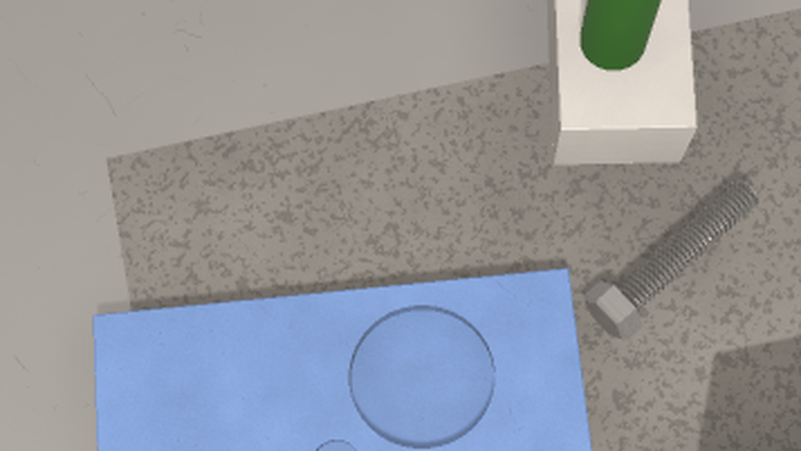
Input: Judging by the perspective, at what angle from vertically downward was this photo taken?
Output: 19 deg
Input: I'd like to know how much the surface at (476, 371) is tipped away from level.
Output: 0 deg
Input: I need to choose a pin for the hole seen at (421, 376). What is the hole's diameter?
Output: 5 centimeters
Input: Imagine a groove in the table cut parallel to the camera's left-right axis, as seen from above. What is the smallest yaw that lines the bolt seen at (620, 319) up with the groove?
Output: 41 deg
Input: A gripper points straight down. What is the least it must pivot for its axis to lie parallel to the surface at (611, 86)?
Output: 90 deg
